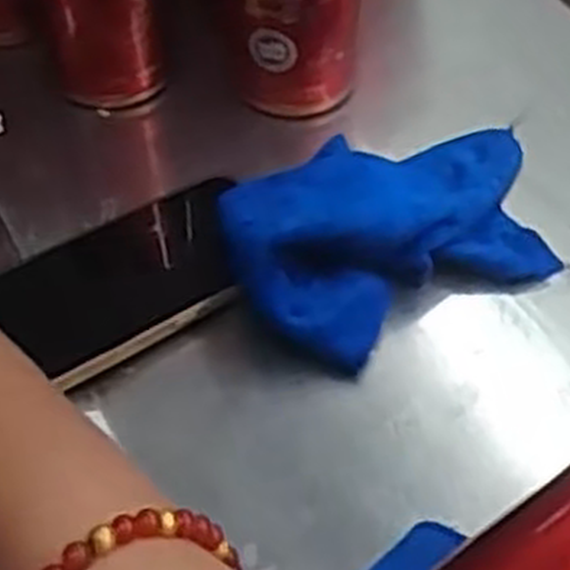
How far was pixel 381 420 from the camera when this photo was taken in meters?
0.480

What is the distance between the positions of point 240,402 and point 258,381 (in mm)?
14

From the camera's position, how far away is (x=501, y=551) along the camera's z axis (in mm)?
321

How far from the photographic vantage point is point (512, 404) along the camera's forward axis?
1.598 ft

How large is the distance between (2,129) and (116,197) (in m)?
0.090

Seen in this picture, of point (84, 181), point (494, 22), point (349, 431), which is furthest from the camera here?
point (494, 22)

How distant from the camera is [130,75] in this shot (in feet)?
1.932

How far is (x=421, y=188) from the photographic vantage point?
527 millimetres

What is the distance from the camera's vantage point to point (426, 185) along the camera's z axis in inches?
20.96

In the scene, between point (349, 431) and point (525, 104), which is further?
point (525, 104)

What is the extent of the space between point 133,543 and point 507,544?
0.445ft

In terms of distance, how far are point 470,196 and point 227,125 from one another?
0.161m

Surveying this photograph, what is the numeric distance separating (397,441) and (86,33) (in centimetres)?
28.9

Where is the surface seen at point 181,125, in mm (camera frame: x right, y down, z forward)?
(-62, -95, 629)

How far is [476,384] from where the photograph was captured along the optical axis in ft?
1.625

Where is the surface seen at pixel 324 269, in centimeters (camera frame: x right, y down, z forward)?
(1.9, -0.7, 50.8)

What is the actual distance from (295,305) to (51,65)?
240 millimetres

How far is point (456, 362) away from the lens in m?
0.504

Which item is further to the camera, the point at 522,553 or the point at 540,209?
the point at 540,209

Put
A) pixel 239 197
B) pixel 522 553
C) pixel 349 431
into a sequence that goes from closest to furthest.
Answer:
1. pixel 522 553
2. pixel 349 431
3. pixel 239 197

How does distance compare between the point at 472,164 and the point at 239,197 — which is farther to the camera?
the point at 472,164

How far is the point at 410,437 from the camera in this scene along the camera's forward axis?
0.475m

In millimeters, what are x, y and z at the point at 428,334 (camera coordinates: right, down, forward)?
(70, 24, 516)
